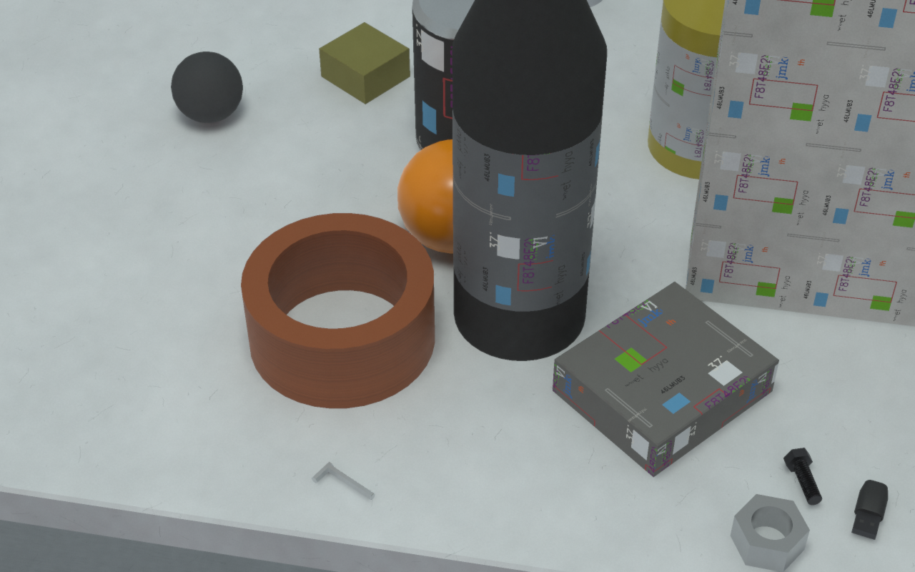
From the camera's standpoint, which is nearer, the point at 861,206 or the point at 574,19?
the point at 574,19

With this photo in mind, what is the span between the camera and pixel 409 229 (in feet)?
2.926

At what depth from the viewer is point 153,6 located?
109.5cm

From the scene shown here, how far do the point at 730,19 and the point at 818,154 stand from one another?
0.314 ft

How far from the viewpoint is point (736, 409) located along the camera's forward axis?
0.815m

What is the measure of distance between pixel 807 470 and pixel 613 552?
11.1 cm

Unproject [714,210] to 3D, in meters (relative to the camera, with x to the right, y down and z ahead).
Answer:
(0.141, -0.041, 0.834)

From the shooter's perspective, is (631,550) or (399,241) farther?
(399,241)

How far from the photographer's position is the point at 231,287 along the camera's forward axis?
89.3 cm

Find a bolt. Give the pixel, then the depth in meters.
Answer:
[803,473], 0.783 meters

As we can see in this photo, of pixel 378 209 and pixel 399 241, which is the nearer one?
pixel 399 241

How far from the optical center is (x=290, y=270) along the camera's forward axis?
0.860 m

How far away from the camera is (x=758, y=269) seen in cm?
85.8

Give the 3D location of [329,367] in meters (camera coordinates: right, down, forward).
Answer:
(-0.068, 0.043, 0.803)

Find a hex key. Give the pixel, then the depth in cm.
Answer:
(343, 478), 78.9 cm

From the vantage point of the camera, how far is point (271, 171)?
3.169 feet

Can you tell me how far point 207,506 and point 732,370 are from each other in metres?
0.284

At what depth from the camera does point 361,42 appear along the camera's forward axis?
102.2 cm

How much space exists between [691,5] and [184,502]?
40.3 centimetres
